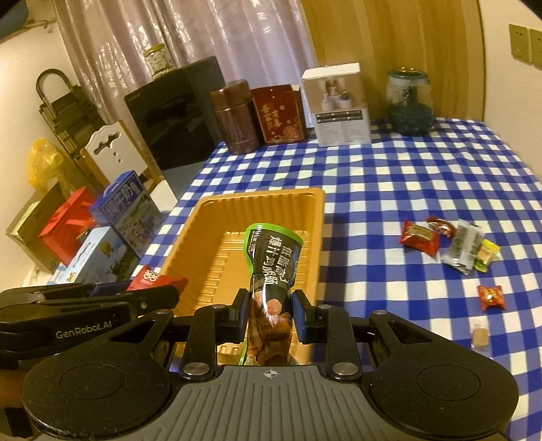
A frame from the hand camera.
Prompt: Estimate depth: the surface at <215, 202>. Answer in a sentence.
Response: Seen from the camera, the surface at <215, 202> lies at a depth of 42.6 centimeters.

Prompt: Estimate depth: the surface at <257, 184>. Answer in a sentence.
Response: Seen from the camera, the surface at <257, 184> lies at a depth of 54.6 centimeters.

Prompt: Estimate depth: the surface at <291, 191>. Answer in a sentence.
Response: Seen from the camera, the surface at <291, 191> lies at a depth of 38.8 centimeters.

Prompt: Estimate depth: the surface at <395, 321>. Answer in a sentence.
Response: Seen from the camera, the surface at <395, 321> lies at a depth of 8.1 centimeters.

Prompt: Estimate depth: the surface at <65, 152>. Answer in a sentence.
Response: Seen from the camera, the surface at <65, 152> lies at a depth of 139.8 centimeters.

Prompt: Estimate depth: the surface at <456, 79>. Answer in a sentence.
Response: Seen from the camera, the surface at <456, 79> lies at a depth of 46.2 centimeters.

